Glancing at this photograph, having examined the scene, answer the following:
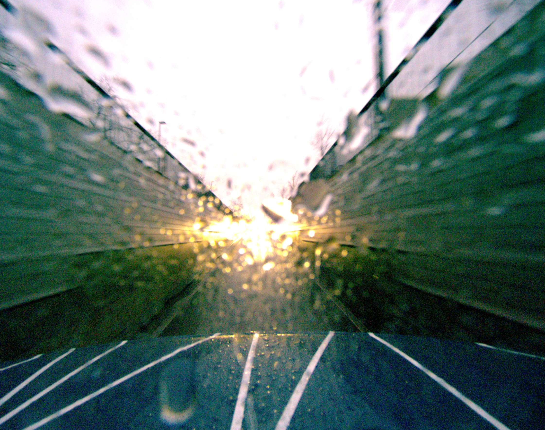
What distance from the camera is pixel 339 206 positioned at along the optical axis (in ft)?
19.5

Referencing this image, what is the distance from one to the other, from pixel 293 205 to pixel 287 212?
364 centimetres

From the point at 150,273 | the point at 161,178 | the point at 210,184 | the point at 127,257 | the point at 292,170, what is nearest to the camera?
the point at 127,257

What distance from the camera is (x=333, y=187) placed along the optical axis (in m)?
6.24

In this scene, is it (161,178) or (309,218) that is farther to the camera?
(309,218)

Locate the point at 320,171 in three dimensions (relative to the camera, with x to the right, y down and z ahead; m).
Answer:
(1.81, -1.63, 8.48)

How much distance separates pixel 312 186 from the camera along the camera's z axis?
979 centimetres

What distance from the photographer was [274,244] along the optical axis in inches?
576

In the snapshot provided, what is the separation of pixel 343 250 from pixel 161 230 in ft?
16.3

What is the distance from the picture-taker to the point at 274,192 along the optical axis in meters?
57.1

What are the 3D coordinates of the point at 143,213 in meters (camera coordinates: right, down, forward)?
(-3.08, -0.03, 5.10)

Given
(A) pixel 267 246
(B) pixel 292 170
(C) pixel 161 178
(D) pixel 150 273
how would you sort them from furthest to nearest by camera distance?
(B) pixel 292 170 → (A) pixel 267 246 → (C) pixel 161 178 → (D) pixel 150 273

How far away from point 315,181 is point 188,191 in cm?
536

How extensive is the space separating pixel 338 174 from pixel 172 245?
540 cm

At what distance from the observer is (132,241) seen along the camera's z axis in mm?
4612

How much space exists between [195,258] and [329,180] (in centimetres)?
625

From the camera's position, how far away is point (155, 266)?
18.5 feet

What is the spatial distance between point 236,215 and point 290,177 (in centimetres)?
957

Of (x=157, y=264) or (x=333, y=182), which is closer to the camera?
(x=157, y=264)

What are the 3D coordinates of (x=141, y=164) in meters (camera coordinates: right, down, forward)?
(-3.25, -1.24, 5.31)

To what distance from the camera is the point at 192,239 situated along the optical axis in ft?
29.0

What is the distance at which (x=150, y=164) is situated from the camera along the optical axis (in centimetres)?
568

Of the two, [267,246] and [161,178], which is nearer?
[161,178]
